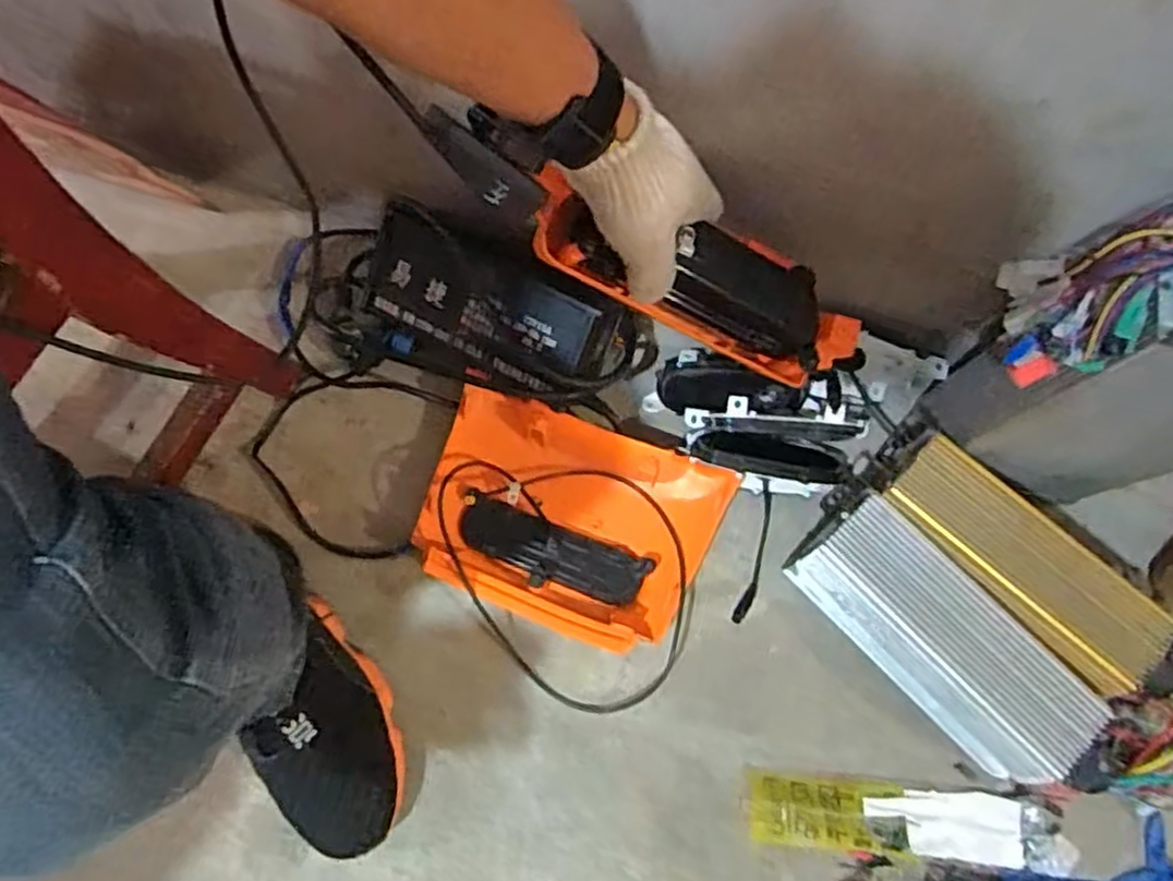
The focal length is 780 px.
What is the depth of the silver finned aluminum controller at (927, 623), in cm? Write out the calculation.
Opposite edges: (828, 538), (1072, 764)
Real span: about 26.1 cm
Apparent span = sqrt((1072 - 828)^2 + (764 - 538)^2) = 333 px
Distance from the camera = focal length * real span / apparent span = 780 * 26.1 / 333 = 61.1 cm
